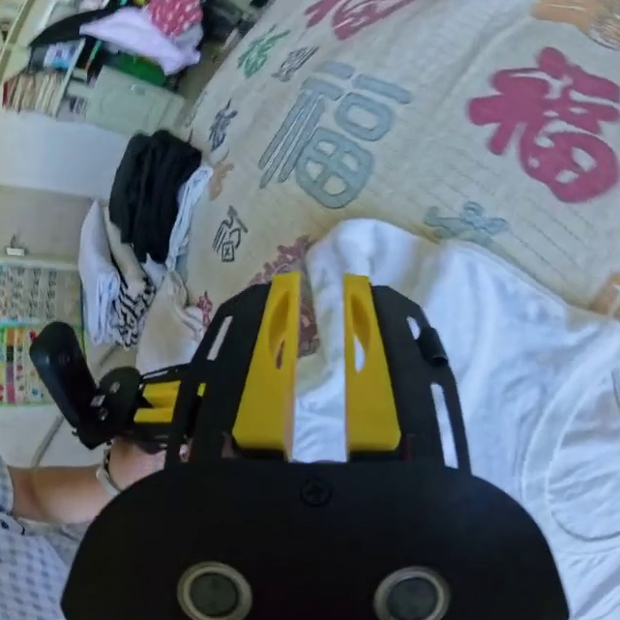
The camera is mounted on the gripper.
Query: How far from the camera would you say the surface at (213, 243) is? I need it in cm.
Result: Approx. 32.1 cm.
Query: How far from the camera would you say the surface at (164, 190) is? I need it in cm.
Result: Approx. 30.1 cm.
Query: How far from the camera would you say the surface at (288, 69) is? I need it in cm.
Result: Approx. 24.5 cm.
